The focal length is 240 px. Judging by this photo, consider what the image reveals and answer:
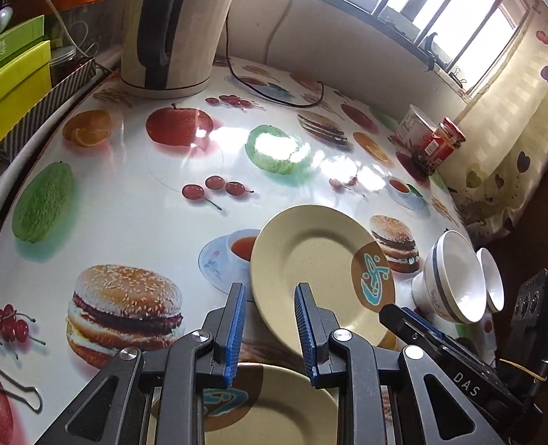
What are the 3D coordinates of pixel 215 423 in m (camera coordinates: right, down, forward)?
(-0.038, 0.132, 0.113)

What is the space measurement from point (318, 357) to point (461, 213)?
734 mm

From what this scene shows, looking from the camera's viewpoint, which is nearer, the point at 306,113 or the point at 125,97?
the point at 125,97

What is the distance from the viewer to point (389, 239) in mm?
281

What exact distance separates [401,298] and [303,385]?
0.164 meters

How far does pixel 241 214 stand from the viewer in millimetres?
218

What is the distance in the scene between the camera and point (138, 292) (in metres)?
0.150

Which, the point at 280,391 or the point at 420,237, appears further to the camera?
the point at 420,237

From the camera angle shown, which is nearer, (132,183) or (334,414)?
(334,414)

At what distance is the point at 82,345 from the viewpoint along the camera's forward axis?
0.364 feet

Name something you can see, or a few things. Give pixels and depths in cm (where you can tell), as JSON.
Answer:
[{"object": "binder clip", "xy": [18, 388]}, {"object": "electric kettle", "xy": [173, 32]}, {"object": "jar", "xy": [441, 144], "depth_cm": 38.1}, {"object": "tray", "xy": [70, 92]}]

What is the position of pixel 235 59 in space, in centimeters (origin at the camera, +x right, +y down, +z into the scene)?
(-7.9, -34.8, 42.0)

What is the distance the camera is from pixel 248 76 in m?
0.389

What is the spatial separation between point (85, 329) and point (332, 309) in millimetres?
199

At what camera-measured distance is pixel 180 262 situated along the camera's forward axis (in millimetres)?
175

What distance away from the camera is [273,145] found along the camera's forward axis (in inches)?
11.40

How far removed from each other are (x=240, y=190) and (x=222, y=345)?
178mm

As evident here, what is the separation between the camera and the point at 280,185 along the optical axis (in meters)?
0.256
